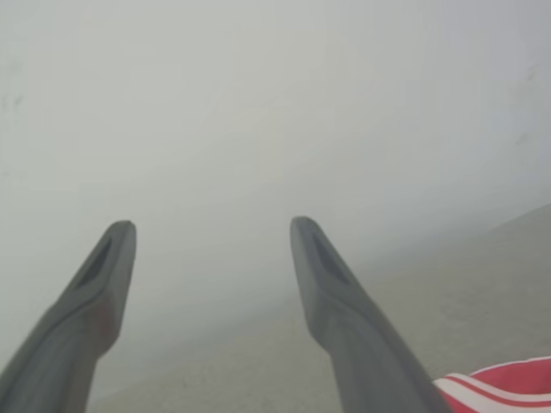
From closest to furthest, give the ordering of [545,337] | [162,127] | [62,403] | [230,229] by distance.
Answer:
[62,403] < [545,337] < [162,127] < [230,229]

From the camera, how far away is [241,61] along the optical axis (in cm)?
43.3

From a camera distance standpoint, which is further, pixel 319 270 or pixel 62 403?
pixel 319 270

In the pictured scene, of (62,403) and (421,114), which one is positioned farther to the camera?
(421,114)

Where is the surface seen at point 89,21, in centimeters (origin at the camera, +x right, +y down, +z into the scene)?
(-17.8, -17.9, 35.4)

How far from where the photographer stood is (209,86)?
42.6 centimetres

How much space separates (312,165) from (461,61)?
0.880 ft

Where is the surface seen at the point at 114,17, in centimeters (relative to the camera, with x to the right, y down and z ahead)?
(-15.6, -18.6, 36.2)

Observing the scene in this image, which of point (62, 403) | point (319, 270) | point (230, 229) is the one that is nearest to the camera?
point (62, 403)

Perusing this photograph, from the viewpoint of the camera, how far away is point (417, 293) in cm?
43.1

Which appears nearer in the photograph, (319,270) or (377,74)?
(319,270)

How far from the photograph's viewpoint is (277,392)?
0.32 metres

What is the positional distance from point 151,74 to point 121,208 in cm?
15.1

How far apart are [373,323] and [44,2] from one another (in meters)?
0.40

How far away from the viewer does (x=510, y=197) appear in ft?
2.37

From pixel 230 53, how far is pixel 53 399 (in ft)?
1.37

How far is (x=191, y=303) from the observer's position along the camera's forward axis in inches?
19.83

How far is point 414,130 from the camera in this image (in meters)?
0.57

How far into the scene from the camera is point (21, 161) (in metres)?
0.36

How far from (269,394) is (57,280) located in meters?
0.27

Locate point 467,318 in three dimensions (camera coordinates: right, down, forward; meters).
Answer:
(0.178, 0.104, 0.383)

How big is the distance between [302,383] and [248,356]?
62 millimetres

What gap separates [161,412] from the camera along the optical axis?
317 mm
